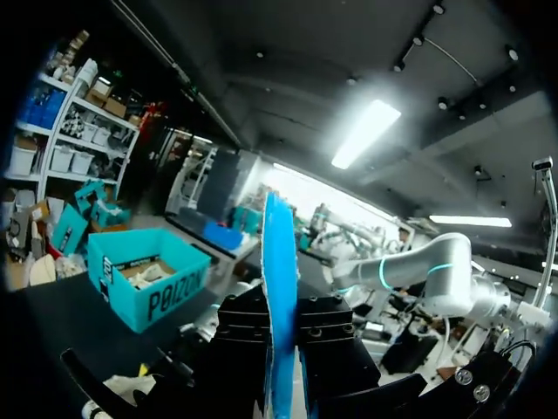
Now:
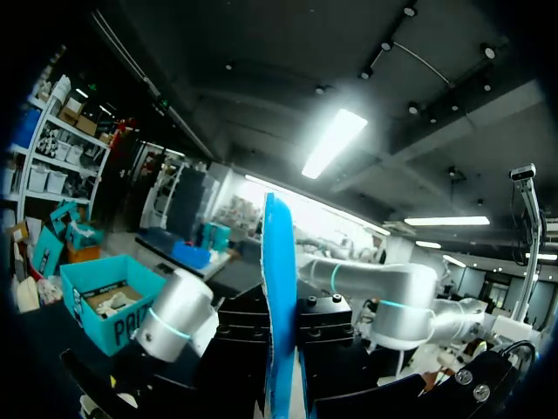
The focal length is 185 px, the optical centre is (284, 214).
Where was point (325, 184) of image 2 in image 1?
[354, 176]
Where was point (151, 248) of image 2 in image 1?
[182, 228]
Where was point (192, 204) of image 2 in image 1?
[225, 186]
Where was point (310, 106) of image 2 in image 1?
[342, 96]
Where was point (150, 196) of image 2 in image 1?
[177, 181]
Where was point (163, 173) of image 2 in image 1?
[190, 159]
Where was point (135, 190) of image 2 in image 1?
[162, 175]
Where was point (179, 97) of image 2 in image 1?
[208, 84]
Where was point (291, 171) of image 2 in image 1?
[320, 161]
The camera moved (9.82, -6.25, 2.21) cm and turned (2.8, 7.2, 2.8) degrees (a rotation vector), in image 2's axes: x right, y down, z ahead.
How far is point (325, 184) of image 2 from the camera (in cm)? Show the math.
Same point in image 1: (354, 176)
Lens distortion: small
Without the rotation = (354, 176) rotated by (-2.8, -7.2, -2.8) degrees = (326, 184)
Disparity in x = 326 − 325 = 1 px, too small to triangulate
Estimated depth ≈ 508.0 cm
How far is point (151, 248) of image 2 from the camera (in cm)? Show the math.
Same point in image 1: (182, 228)
Lens distortion: too large to triangulate
Estimated depth ≈ 132.7 cm
